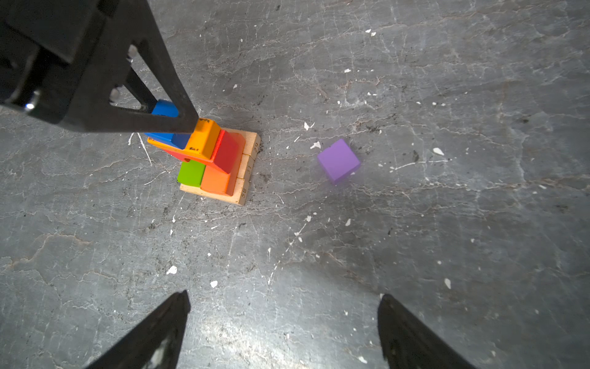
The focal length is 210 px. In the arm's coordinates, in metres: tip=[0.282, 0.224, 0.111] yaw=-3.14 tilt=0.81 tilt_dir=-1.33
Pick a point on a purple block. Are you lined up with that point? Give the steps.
Purple block: at (339, 160)
Going straight down, the gripper lands at: (307, 278)
Gap right in the picture ≈ 0.035 m
Gap up in the picture ≈ 0.097 m
Picture right, in the arm's axes = (cos(yaw), sin(yaw)) = (cos(-3.14), sin(-3.14)) = (-1.000, -0.002)
Picture up, in the arm's axes = (-sin(yaw), cos(yaw)) = (0.002, -1.000)
Move = gap right * picture right + gap up * picture up = 0.035 * (-1.000, -0.002) + 0.097 * (0.002, -1.000) = (-0.035, -0.097) m
New position = tip + move = (0.282, 0.224) + (-0.035, -0.097) = (0.247, 0.127) m
Distance to move = sqrt((-0.035)^2 + (-0.097)^2) = 0.103 m
Lined up (within 0.02 m)? 0.103 >= 0.02, so no
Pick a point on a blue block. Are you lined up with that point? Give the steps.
Blue block: at (177, 140)
Going straight down, the gripper lands at: (307, 278)
Gap right in the picture ≈ -0.086 m
Gap up in the picture ≈ 0.098 m
Picture right, in the arm's axes = (cos(yaw), sin(yaw)) = (cos(-3.14), sin(-3.14)) = (-1.000, -0.002)
Picture up, in the arm's axes = (-sin(yaw), cos(yaw)) = (0.002, -1.000)
Move = gap right * picture right + gap up * picture up = -0.086 * (-1.000, -0.002) + 0.098 * (0.002, -1.000) = (0.086, -0.098) m
New position = tip + move = (0.282, 0.224) + (0.086, -0.098) = (0.368, 0.126) m
Distance to move = sqrt(0.086^2 + (-0.098)^2) = 0.130 m
Lined up (within 0.02 m)? 0.130 >= 0.02, so no
